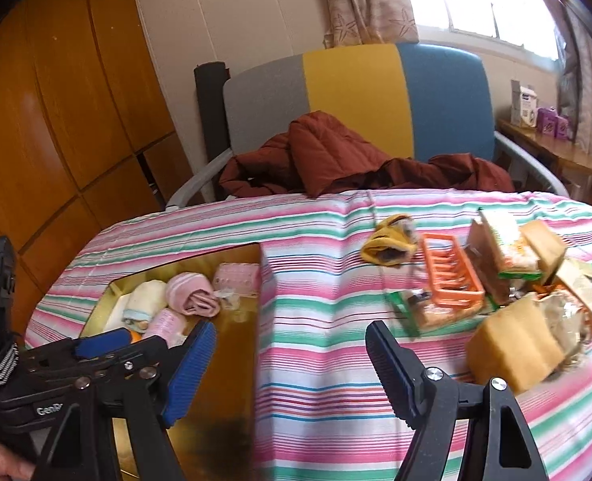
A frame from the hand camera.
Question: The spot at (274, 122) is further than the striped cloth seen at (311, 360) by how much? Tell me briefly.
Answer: 0.691 m.

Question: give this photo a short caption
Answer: two black grippers reach over a bed with a striped cover, a bin of rolled cloths and a pile of packages.

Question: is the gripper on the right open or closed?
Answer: it's open, with its two black fingers spread apart.

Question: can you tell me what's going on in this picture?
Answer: black robot grippers are held over a bed with a striped cover, where there's a bin of rolled-up cloths on the left, an orange plastic basket and assorted packages on the right, and a dark red garment at the back by the headboard.

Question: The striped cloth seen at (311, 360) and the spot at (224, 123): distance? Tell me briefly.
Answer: Best guess: 1.122 m.

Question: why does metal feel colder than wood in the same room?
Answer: metal conducts heat away from your skin faster than wood does.

